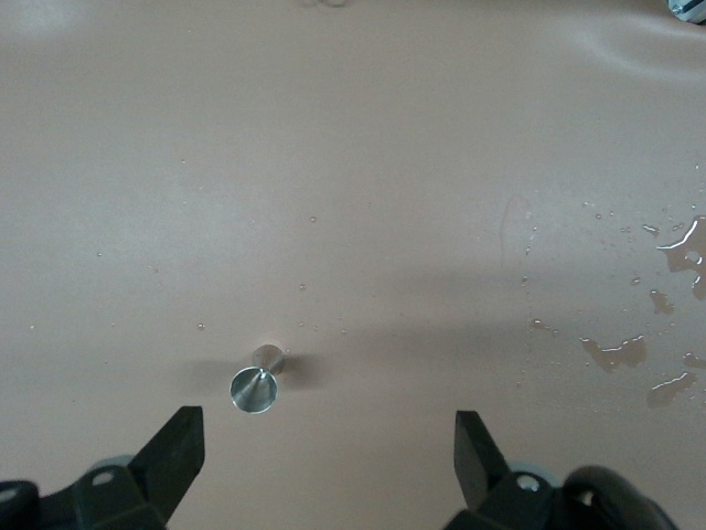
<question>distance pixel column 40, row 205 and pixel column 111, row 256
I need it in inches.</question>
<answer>4.1 in</answer>
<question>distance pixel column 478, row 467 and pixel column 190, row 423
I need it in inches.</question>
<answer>3.6 in</answer>
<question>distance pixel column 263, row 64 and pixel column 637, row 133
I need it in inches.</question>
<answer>19.6 in</answer>
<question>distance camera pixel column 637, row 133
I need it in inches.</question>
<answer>22.2 in</answer>
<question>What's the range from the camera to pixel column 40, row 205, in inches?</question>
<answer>20.4 in</answer>
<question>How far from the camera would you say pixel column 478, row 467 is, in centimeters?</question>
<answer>12.0 cm</answer>
